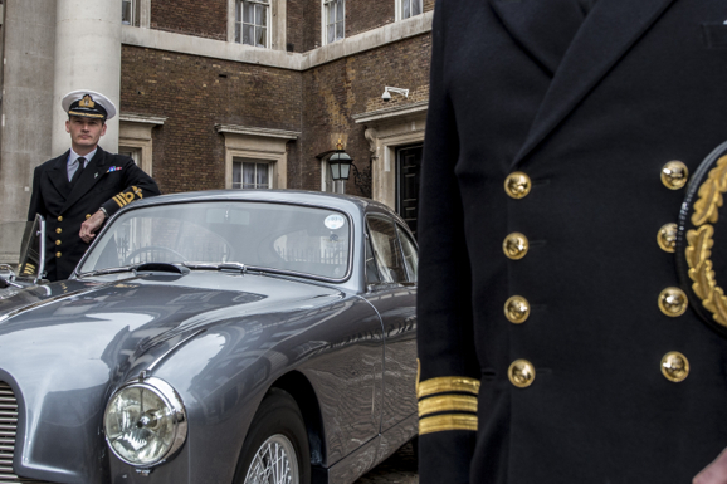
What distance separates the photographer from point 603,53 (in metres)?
1.13

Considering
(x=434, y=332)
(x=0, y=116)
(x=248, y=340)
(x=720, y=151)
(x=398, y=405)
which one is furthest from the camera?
(x=0, y=116)

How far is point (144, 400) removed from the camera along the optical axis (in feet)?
9.52

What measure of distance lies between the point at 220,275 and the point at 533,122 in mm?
3357

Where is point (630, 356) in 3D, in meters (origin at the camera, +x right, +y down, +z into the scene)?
(0.31, 0.13, 1.13)

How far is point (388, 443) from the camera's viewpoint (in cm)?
454

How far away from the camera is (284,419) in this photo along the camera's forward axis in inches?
136

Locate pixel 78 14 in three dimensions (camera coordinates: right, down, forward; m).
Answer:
(-4.46, -3.57, 14.73)

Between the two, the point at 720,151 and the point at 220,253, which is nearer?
the point at 720,151

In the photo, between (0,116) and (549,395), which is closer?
(549,395)

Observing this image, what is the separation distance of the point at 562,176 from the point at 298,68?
19359 mm

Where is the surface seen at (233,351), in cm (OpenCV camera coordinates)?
(-43, 36, 316)

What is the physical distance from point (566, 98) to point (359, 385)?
3070 mm

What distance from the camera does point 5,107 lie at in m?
16.5

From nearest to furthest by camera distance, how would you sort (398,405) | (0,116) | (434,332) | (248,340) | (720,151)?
(720,151)
(434,332)
(248,340)
(398,405)
(0,116)

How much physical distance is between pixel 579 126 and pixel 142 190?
5204mm

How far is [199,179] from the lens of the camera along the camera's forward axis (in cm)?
1858

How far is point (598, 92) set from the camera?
1.14 m

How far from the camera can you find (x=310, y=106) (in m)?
20.1

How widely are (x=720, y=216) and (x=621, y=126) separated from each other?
16 centimetres

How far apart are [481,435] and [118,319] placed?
7.58ft

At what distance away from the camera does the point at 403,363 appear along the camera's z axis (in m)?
4.62
